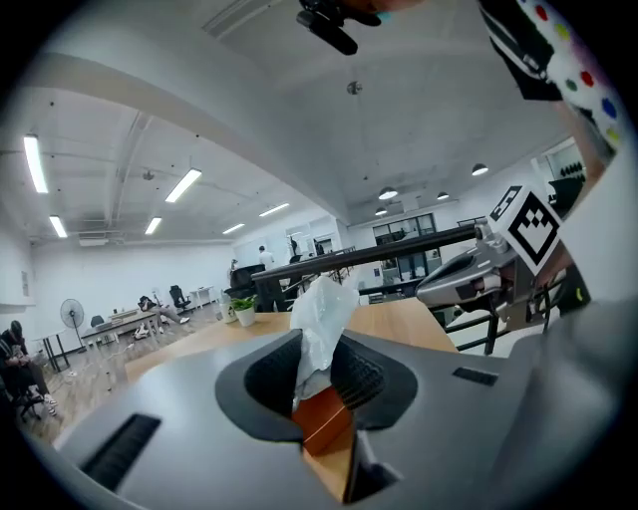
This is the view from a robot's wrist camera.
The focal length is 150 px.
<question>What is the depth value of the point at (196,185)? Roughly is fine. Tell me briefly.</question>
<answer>From where the picture was taken, the point at (196,185) is about 3.2 m away.</answer>
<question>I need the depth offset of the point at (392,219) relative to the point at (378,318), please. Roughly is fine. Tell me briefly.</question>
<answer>The range offset of the point at (392,219) beyond the point at (378,318) is 6.0 m.</answer>
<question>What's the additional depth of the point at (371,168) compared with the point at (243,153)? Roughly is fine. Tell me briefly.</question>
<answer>Measured from the camera, the point at (371,168) sits behind the point at (243,153) by 3.4 m.</answer>
